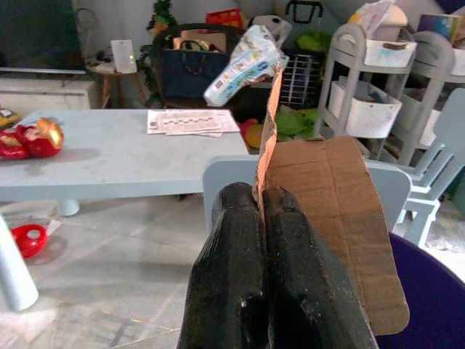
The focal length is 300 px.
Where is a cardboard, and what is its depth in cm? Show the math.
Location: (325, 172)
Endpoints: (298, 141), (404, 295)
Size in the image = sqrt((404 - 298)**2 + (295 - 141)**2) = 187 px
Physical size ~ 9.0 cm
Depth = focal length * physical size / size in the image = 300 * 9.0 / 187 = 14.4 cm
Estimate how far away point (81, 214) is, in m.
1.293
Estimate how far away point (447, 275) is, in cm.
39.1
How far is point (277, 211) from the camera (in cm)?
7.7
